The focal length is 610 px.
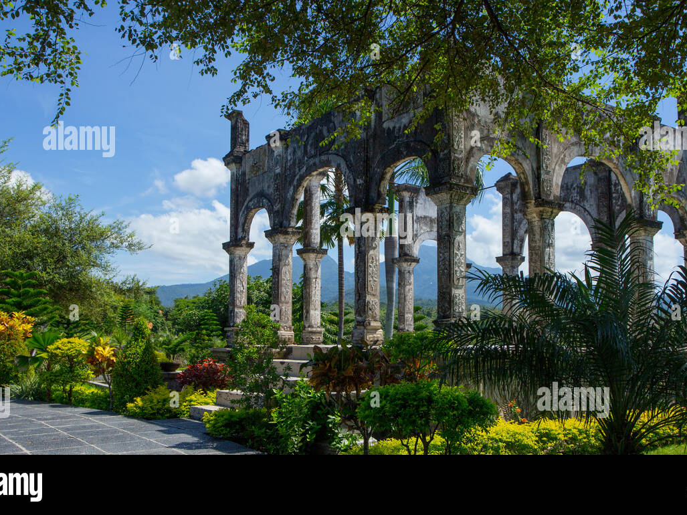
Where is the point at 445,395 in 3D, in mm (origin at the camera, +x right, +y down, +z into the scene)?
(1086, 1463, 6369)

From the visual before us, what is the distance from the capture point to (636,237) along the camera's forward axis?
14.3 metres

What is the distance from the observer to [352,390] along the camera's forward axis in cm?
838

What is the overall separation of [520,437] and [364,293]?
532 centimetres

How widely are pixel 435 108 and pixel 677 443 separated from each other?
268 inches

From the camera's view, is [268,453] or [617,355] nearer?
[617,355]

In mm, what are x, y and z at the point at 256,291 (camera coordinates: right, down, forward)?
(-4061, 1617, 28714)

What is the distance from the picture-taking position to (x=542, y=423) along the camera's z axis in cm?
900

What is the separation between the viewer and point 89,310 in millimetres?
23554

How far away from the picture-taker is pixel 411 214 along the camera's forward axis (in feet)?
62.7

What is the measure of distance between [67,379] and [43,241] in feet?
33.0

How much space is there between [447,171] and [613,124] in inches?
112

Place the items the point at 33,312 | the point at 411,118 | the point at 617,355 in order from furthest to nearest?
the point at 33,312
the point at 411,118
the point at 617,355

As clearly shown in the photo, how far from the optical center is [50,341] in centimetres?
1606

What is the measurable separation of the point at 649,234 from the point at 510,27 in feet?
27.3

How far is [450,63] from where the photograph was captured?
325 inches

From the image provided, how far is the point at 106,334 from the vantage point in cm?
2339

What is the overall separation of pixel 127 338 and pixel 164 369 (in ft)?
7.28

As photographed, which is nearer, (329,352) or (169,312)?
(329,352)

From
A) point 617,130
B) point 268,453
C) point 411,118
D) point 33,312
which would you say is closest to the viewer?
point 268,453

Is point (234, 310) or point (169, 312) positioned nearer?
point (234, 310)

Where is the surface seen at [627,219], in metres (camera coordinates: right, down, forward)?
(3.44, -0.47, 7.17)
